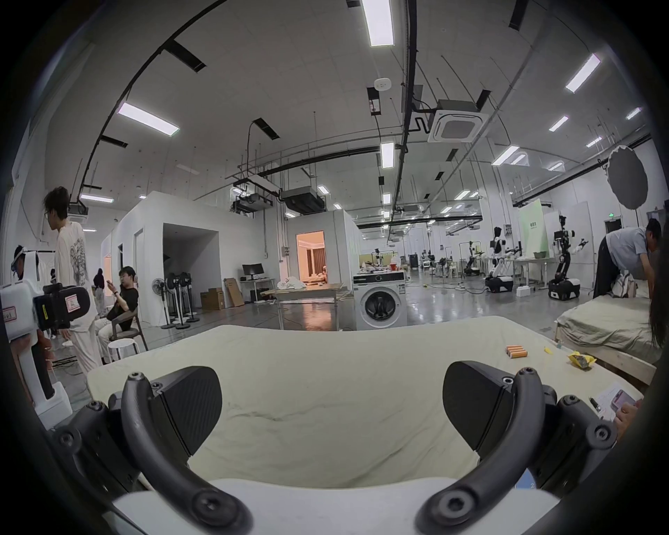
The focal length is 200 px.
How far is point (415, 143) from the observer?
6079mm

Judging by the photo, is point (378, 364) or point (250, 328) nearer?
point (378, 364)

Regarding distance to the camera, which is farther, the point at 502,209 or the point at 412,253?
the point at 412,253

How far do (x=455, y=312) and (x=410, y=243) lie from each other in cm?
560.3

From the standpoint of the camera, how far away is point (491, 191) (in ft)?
16.956

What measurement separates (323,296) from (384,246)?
6.812 meters

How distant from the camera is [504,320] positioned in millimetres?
829

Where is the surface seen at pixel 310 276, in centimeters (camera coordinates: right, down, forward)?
(-97.3, 31.8, 783.5)

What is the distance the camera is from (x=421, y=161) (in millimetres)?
7362

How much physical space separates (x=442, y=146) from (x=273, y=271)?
8.202 metres

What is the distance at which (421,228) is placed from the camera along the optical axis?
809.7 centimetres

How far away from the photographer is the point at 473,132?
2.581m

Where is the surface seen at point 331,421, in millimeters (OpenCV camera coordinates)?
(-7, 394, 410)

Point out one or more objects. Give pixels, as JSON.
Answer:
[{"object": "yellow wrapper", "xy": [582, 360]}]

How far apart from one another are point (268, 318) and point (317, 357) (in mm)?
3501

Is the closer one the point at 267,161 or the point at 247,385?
the point at 247,385

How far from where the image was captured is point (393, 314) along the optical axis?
2145 millimetres

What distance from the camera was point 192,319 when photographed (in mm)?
3717
